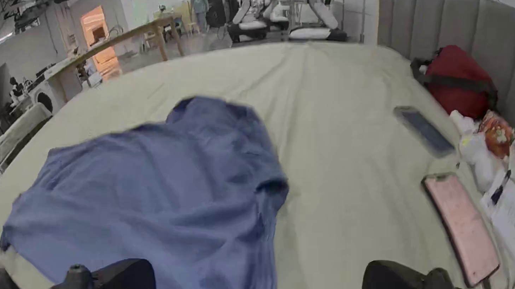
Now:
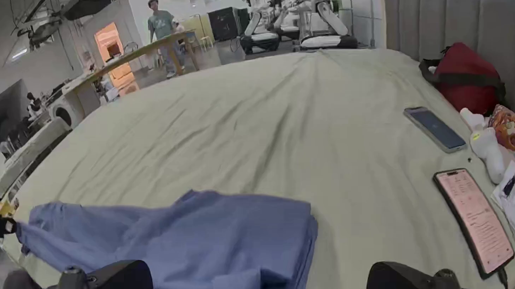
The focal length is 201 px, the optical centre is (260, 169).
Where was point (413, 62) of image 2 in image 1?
[404, 61]
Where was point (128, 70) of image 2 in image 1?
[113, 55]
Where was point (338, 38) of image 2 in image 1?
[327, 30]
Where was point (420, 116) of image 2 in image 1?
[410, 117]
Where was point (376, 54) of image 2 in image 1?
[366, 50]
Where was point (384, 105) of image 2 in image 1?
[373, 103]
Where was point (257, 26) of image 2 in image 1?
[246, 14]
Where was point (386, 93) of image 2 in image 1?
[376, 90]
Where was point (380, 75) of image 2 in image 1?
[370, 72]
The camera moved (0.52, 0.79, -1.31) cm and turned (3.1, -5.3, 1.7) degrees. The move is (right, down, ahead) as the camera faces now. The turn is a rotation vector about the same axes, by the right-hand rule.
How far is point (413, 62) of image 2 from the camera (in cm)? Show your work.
Match in image 1: (404, 61)
Lens distortion: too large to triangulate
Depth by eye ≈ 59.0 cm
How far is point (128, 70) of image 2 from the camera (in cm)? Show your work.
Match in image 1: (113, 55)
Lens distortion: too large to triangulate
Depth by eye ≈ 579.8 cm
